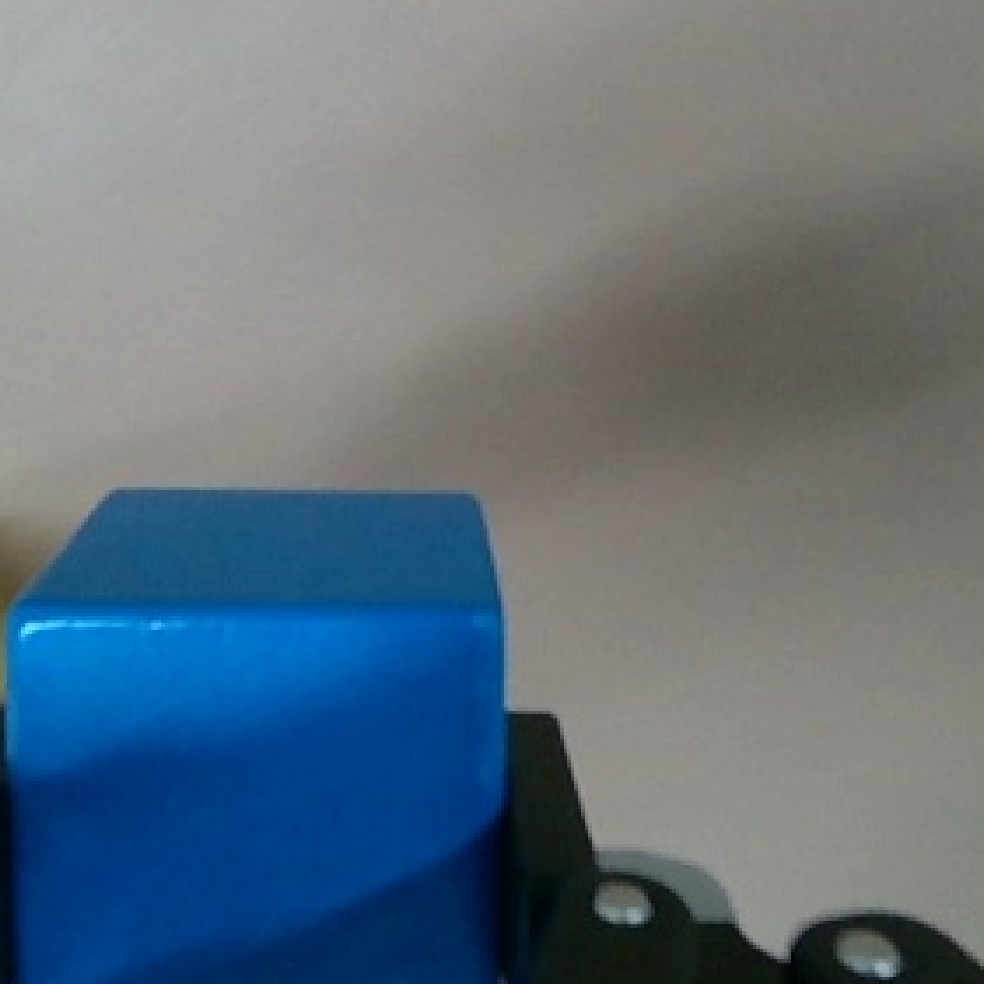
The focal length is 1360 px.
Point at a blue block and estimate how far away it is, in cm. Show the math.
Location: (257, 730)
Edge pixels: (12, 786), (506, 786)
Size in pixels = 506 − 12 = 494 px
Physical size ≈ 4.9 cm
Depth = focal length × physical size ÷ size in pixels = 1360 × 4.9 ÷ 494 = 13.5 cm
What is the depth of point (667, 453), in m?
0.353
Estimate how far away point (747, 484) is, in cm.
35.4
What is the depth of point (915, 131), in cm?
33.3
